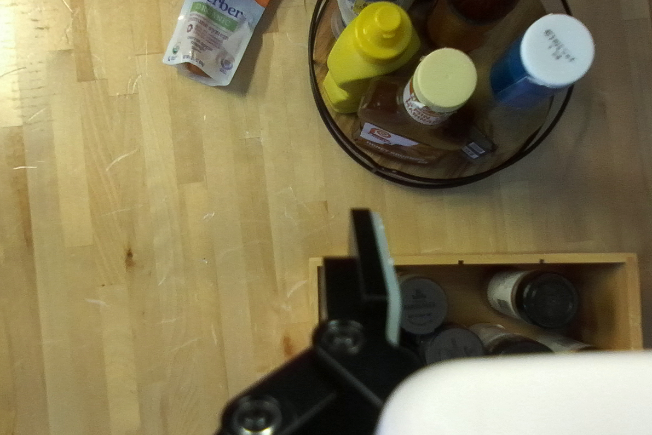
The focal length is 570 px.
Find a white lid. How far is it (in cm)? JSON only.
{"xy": [558, 39], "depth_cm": 32.0}
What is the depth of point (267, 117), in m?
0.554
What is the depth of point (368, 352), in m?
0.110
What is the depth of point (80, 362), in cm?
54.2
